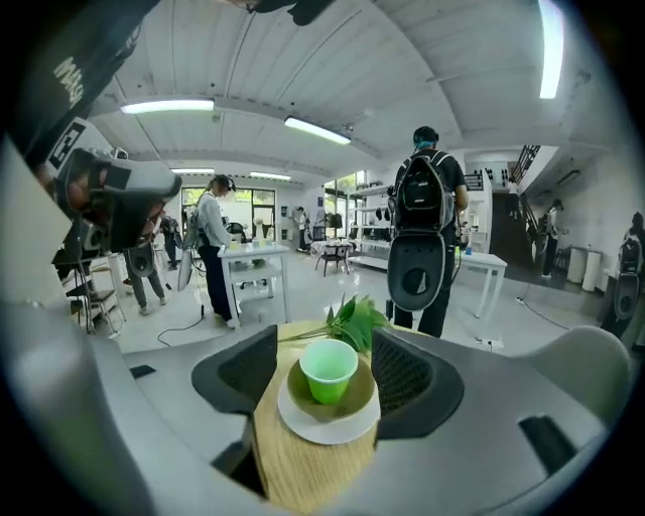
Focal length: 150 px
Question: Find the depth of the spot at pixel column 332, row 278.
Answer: That's 2.828 meters.

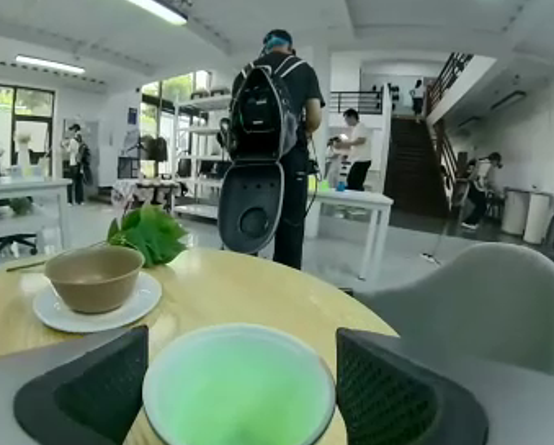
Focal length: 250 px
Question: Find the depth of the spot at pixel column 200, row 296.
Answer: That's 0.299 meters.

